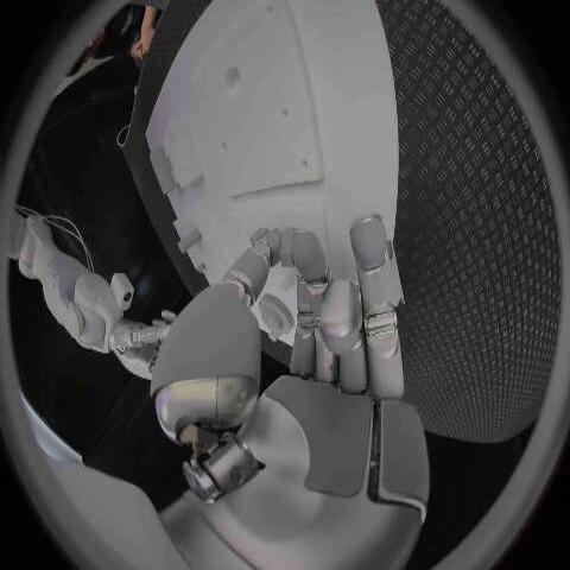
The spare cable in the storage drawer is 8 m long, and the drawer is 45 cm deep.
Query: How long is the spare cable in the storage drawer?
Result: 8 m
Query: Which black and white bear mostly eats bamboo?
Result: Giant panda
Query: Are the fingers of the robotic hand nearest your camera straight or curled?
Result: Partly curled
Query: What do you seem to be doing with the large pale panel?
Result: Gripping or handling it
Query: i need the depth for the spot seen at (285, 106)
[centimeters] Number only.
Result: 8.5
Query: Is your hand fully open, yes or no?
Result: No
Query: the depth at point (297, 216), in centimeters? Number only.
Result: 13.2
